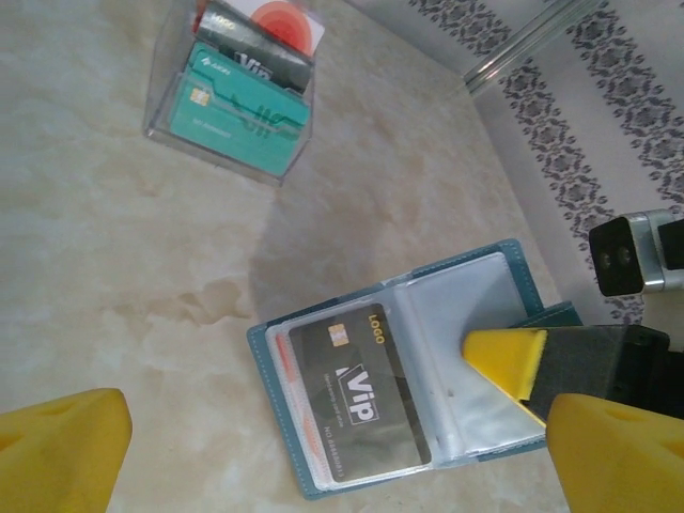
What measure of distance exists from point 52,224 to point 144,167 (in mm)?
68

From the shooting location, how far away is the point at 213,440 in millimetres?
220

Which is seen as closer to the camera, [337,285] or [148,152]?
[148,152]

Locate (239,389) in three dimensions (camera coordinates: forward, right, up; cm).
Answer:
(24.2, -5.5, -7.5)

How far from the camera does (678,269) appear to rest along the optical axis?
0.196 metres

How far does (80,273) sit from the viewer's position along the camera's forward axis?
0.211 metres

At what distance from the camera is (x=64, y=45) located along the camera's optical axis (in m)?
0.258

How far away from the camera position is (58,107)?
0.783 feet

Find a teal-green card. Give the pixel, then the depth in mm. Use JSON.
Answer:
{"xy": [241, 107], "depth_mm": 287}

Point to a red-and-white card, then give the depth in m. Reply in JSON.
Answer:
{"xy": [283, 21], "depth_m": 0.308}

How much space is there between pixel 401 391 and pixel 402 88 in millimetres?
479

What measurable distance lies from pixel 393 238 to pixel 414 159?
148 mm

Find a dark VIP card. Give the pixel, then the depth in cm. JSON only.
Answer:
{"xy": [358, 397], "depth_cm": 21.9}

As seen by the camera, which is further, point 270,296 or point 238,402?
point 270,296

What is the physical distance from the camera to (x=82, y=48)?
0.871 ft

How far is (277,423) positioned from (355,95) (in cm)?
37.3

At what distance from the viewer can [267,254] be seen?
0.976 feet

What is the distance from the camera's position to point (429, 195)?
0.500 metres

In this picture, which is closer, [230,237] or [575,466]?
[575,466]

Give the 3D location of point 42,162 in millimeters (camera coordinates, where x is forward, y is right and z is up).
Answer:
(220, -155, 51)
